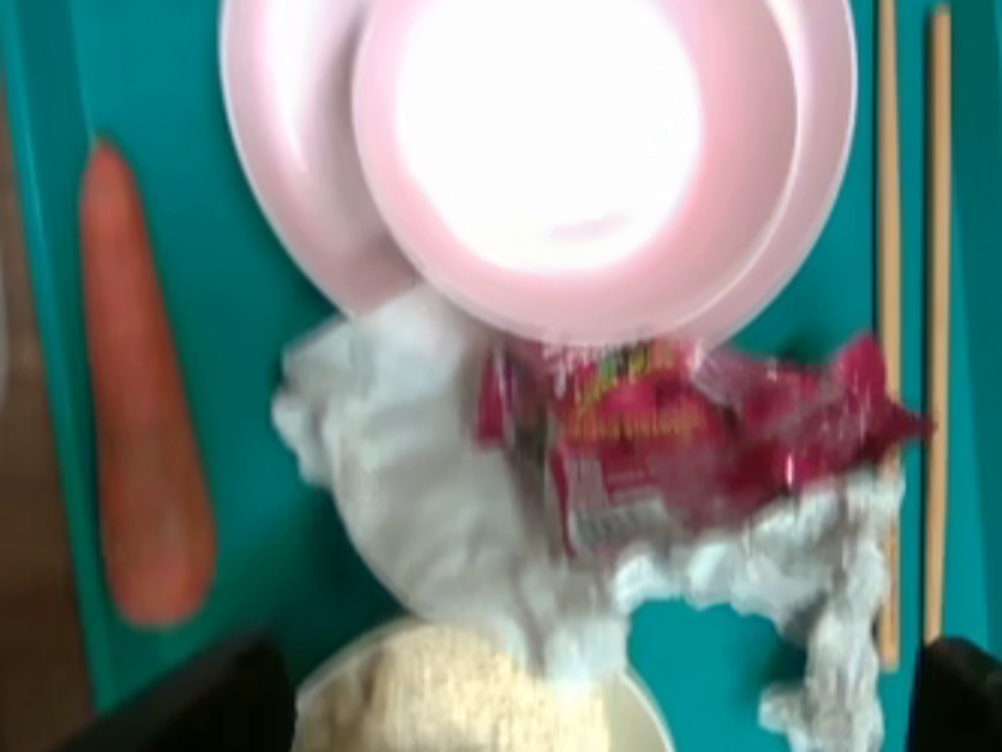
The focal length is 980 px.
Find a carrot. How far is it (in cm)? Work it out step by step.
Location: (157, 518)
Edge pixels: (127, 167), (165, 623)
Span in the image = √((165 − 127)² + (623 − 167)²) = 458 px
Physical span ≈ 12.2 cm
Distance = focal length × physical span / span in the image = 980 × 12.2 / 458 = 26.1 cm
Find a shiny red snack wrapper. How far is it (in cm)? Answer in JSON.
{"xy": [672, 431], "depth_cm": 28.5}
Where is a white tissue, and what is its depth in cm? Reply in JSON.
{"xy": [383, 374], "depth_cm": 26.6}
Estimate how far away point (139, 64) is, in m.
0.272
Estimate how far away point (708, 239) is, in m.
0.308
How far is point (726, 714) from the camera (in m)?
0.326
